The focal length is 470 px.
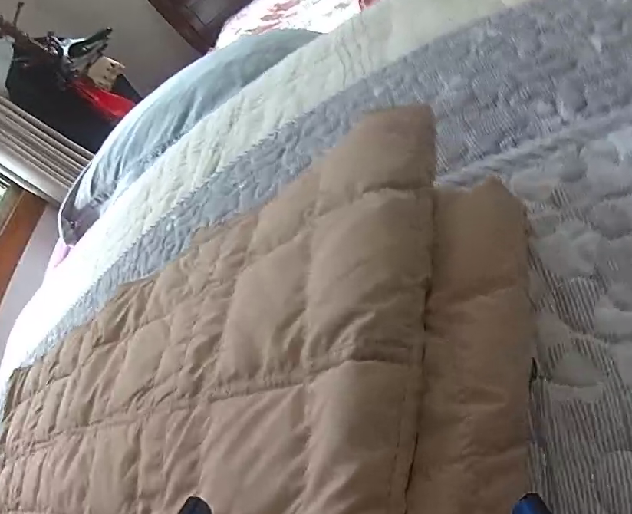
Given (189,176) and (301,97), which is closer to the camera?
(301,97)

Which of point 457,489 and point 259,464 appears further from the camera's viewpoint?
point 259,464

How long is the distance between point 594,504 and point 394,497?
60 millimetres

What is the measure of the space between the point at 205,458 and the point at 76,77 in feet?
7.82

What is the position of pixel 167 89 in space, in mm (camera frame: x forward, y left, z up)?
(943, 317, 373)

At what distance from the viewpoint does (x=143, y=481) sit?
17.8cm

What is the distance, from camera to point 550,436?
12.4cm

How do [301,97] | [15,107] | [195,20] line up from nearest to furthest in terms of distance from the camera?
[301,97]
[15,107]
[195,20]

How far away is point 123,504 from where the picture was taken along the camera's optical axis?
181 millimetres

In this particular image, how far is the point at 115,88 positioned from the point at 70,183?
0.66 meters

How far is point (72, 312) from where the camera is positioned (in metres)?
0.54

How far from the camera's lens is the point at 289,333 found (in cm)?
15.4

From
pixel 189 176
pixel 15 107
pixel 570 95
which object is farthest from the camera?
pixel 15 107

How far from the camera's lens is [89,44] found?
6.613 feet

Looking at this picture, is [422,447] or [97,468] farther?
[97,468]

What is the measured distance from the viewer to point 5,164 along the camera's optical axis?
173.0 cm

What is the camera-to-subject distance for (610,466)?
0.11 metres

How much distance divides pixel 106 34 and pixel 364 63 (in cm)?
229.8

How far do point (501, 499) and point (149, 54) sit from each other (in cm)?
293.0

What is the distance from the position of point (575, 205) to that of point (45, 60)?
2480mm

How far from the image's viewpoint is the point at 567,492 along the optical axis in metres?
0.11

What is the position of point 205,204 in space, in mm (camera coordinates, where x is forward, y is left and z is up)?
(397, 93, 47)

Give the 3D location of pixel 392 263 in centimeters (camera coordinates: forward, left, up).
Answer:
(13.8, -2.2, -0.2)
